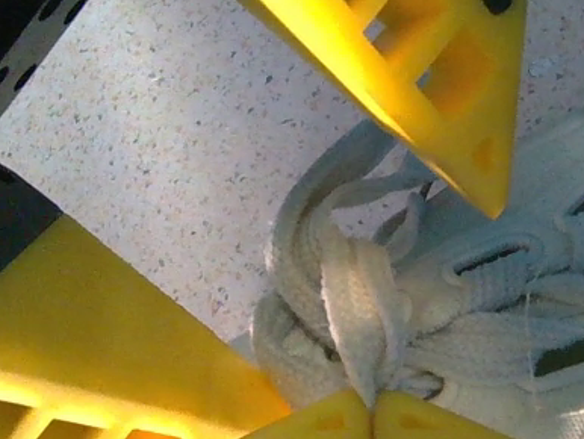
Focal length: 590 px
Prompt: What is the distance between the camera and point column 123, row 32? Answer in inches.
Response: Approximately 12.9 inches

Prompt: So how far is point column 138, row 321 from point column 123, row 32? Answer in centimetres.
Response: Approximately 26.1 centimetres

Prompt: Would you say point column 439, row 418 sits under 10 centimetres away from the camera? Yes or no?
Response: Yes

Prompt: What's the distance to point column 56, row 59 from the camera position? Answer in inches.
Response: Approximately 14.0 inches

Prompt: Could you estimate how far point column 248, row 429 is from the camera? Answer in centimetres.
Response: Approximately 10.0 centimetres

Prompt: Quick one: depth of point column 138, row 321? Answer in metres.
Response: Approximately 0.105 metres

